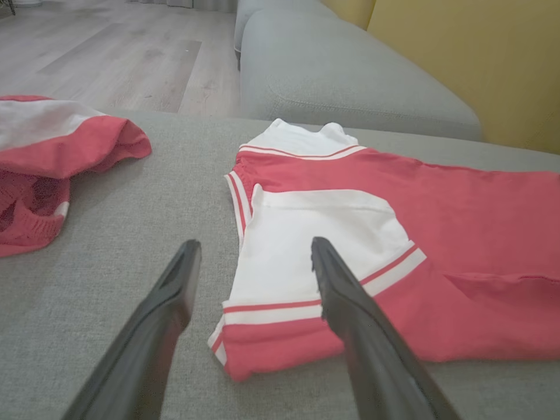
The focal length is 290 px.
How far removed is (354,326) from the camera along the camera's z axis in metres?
0.072

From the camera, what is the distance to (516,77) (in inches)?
27.93

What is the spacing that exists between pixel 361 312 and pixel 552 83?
2.789 feet

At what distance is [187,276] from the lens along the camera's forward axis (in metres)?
0.083

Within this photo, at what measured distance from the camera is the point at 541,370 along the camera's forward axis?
205mm

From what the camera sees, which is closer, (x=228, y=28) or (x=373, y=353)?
(x=373, y=353)

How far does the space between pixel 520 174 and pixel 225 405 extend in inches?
17.18

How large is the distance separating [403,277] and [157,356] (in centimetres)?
19.0

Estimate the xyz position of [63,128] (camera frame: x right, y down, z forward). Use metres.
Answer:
(-0.191, -0.073, 0.235)

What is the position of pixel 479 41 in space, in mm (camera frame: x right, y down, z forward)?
(547, -464, 823)

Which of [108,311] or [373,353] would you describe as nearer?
[373,353]

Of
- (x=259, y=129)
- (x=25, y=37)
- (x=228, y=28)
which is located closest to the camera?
(x=259, y=129)

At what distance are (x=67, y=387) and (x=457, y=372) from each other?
9.60 inches

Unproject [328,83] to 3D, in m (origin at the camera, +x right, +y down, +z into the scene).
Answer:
(0.108, -0.289, 0.670)

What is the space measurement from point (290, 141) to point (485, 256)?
0.793 ft

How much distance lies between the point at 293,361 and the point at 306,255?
79 millimetres

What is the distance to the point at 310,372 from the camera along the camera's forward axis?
17.4cm

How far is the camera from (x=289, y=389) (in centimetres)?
16.6

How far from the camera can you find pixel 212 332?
17.8cm

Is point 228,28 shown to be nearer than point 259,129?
No

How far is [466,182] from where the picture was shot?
1.162 ft

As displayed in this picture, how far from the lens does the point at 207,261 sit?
21.5cm

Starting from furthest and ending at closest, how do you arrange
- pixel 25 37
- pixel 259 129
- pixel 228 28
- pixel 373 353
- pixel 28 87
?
pixel 228 28 > pixel 25 37 > pixel 28 87 > pixel 259 129 > pixel 373 353
